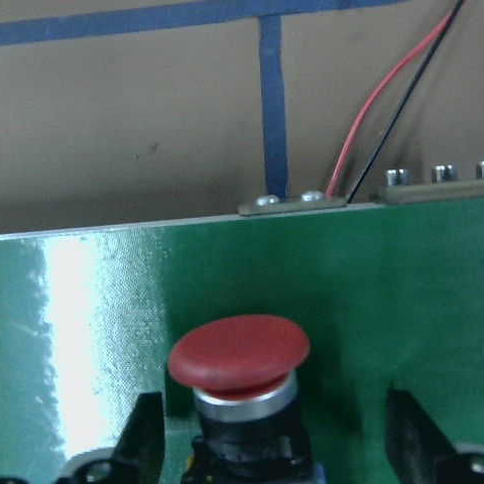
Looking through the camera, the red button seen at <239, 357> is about 13.1 centimeters away.
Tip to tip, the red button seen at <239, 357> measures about 4.0 centimeters.
